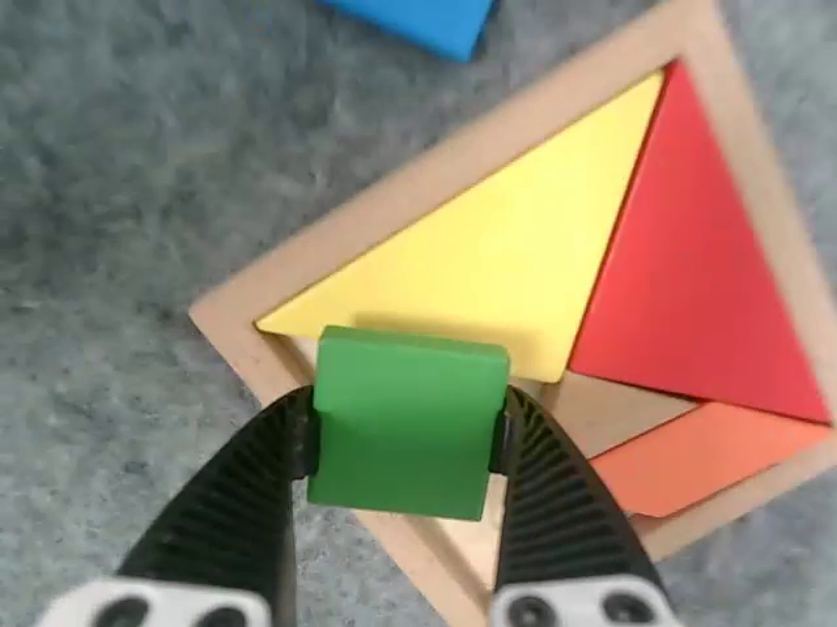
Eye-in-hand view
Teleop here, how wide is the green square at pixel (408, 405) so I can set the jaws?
34 millimeters

